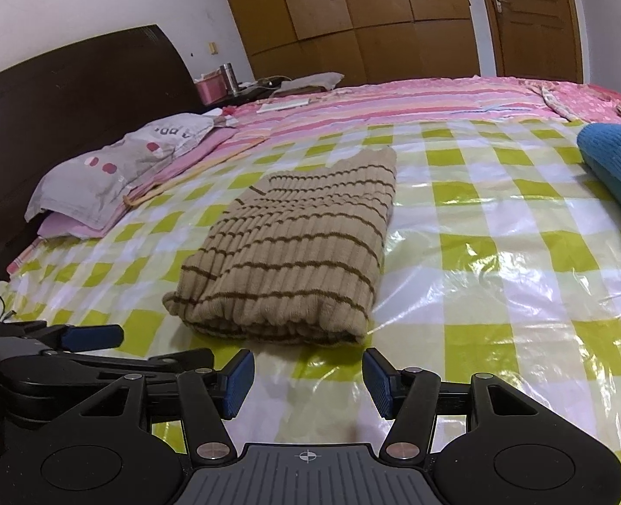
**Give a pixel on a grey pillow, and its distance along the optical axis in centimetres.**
column 121, row 168, 68.1 centimetres

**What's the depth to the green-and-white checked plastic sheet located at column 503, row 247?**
The green-and-white checked plastic sheet located at column 503, row 247 sits about 27.5 centimetres away.

